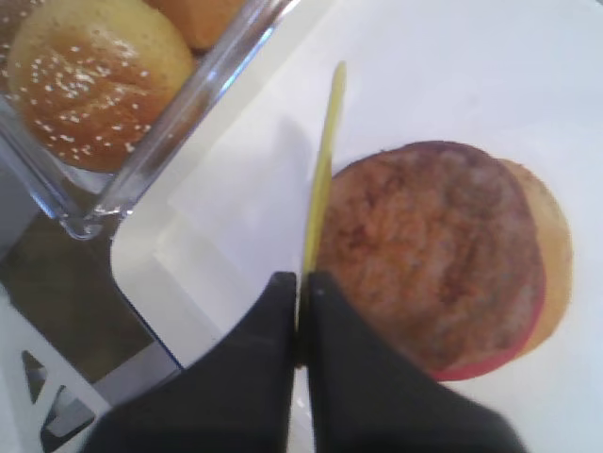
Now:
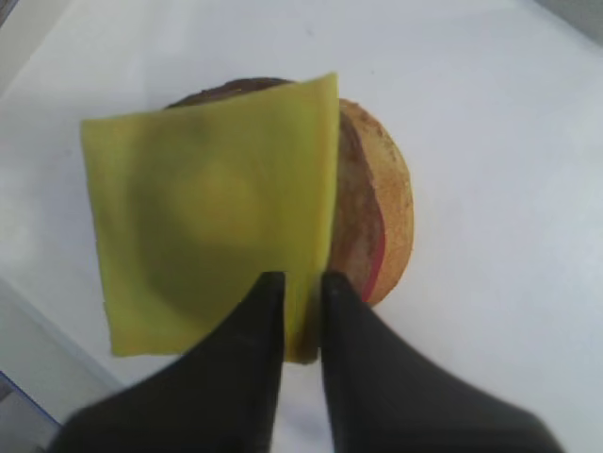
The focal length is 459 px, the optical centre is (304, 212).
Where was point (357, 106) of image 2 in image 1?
[522, 166]
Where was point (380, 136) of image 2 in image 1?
[543, 195]
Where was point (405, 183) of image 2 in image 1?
[566, 239]
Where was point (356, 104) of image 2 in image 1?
[521, 165]
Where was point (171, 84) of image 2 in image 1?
[347, 141]
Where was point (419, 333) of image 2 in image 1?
[571, 384]
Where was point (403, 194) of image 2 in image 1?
[564, 250]
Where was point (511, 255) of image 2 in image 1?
out of view
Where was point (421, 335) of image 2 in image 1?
[573, 386]
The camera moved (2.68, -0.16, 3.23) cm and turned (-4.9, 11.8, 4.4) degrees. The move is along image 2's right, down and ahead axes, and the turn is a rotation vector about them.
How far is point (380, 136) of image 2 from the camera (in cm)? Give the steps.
Same point in image 1: (543, 195)
Lens distortion: small
Corrected for the turn = (543, 195) rotated by (4.9, -11.8, -4.4) degrees = (431, 145)
Parallax in x = 431 - 380 = 51 px
Pixels from centre = 431 - 304 = 127 px
Depth = (focal length * move right - pixels from centre * move ahead) / parallax = (459 * 2.68 - 127 * 3.23) / 51 = (1230.12 - 410.21) / 51 = 819.91 / 51 = 16.1 cm
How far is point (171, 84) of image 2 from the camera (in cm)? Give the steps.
Same point in image 1: (347, 141)
Lens distortion: small
Corrected for the turn = (347, 141) rotated by (4.9, -11.8, -4.4) degrees = (245, 100)
Parallax in x = 245 - 171 = 74 px
Pixels from centre = 245 - 304 = -59 px
Depth = (focal length * move right - pixels from centre * move ahead) / parallax = (459 * 2.68 - (-59) * 3.23) / 74 = (1230.12 - (-190.57)) / 74 = 1420.69 / 74 = 19.2 cm
